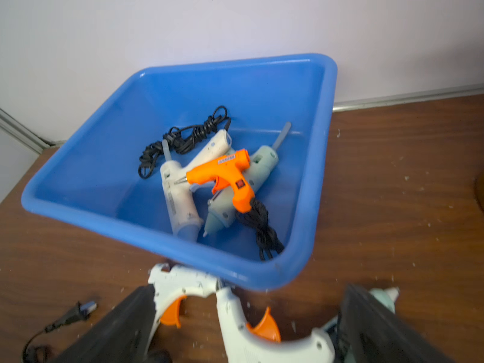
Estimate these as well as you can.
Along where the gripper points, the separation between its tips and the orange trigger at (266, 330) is 6.6 centimetres.
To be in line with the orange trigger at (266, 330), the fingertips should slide 2.2 centimetres to the right.
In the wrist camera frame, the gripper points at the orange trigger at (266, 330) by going down.
